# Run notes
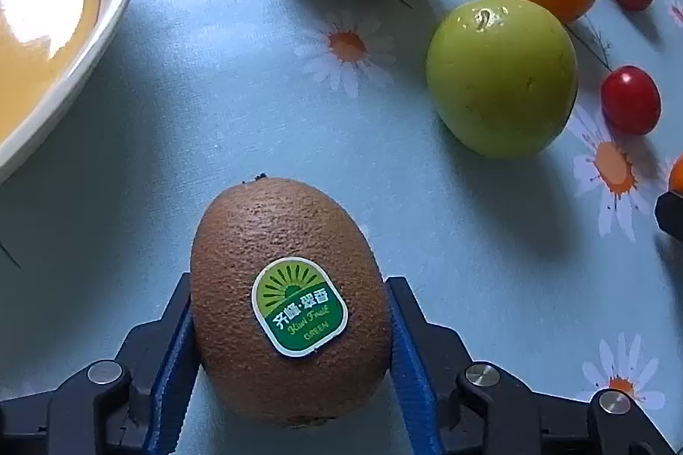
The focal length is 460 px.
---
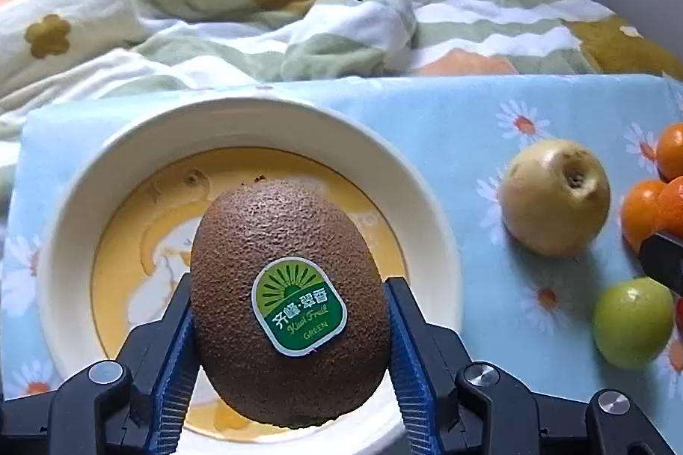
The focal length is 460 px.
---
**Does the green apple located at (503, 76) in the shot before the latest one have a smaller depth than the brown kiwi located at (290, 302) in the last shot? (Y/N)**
N

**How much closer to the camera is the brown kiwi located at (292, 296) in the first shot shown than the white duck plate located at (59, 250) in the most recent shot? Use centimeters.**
10 cm

